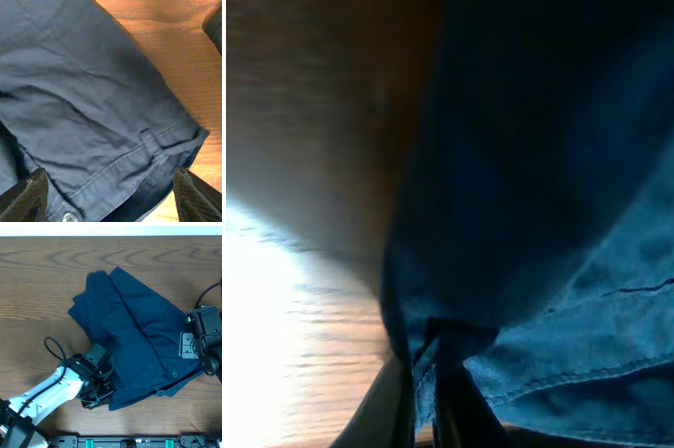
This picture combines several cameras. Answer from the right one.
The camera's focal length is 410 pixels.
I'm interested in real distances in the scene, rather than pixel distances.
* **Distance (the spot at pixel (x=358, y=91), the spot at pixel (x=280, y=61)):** 0.4 inches
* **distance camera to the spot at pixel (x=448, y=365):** 3.2 inches
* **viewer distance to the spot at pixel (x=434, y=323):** 4.1 inches
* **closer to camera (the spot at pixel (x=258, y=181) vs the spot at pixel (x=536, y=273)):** the spot at pixel (x=258, y=181)
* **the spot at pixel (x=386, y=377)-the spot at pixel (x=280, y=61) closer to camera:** the spot at pixel (x=280, y=61)
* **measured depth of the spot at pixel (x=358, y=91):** 2.2 inches
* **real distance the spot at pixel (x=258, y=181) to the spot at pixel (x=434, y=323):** 2.4 inches
